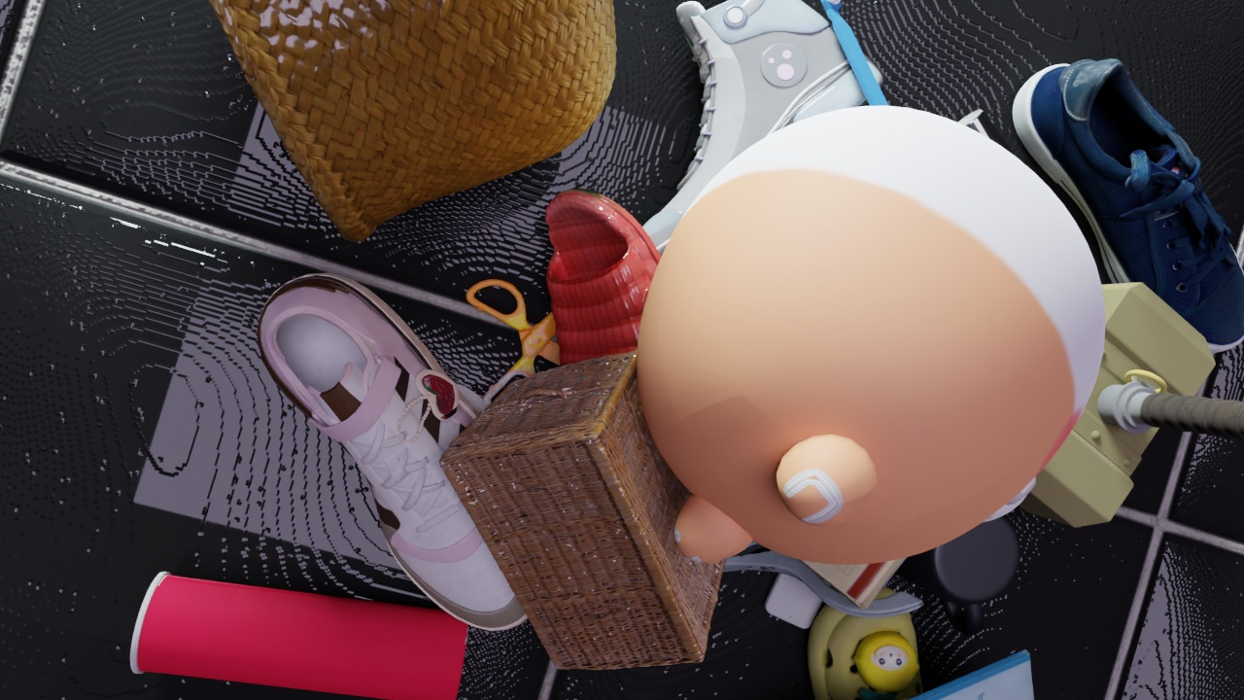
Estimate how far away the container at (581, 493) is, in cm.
60.5
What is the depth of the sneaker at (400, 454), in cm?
60.2
